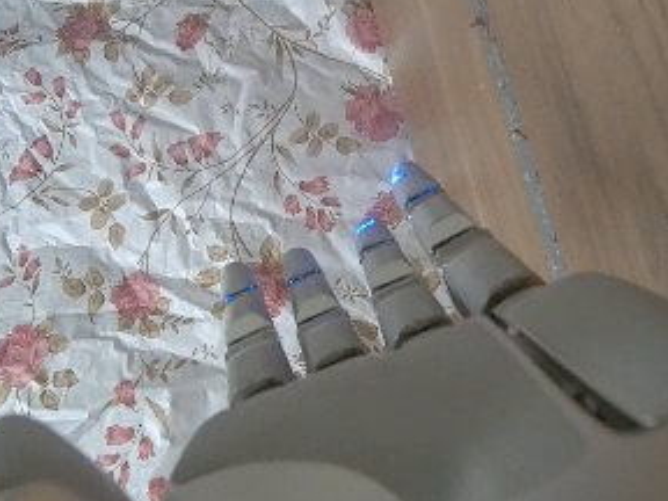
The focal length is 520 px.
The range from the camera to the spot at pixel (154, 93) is fifty-two centimetres.
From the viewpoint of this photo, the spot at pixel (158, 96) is fifty-two centimetres away.
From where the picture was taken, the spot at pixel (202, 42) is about fifty-two centimetres away.
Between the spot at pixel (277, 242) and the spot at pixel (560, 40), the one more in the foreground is the spot at pixel (560, 40).
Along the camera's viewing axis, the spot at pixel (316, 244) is forty-nine centimetres out.
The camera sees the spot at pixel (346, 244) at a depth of forty-nine centimetres.
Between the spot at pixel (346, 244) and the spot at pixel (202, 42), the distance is twenty-four centimetres.
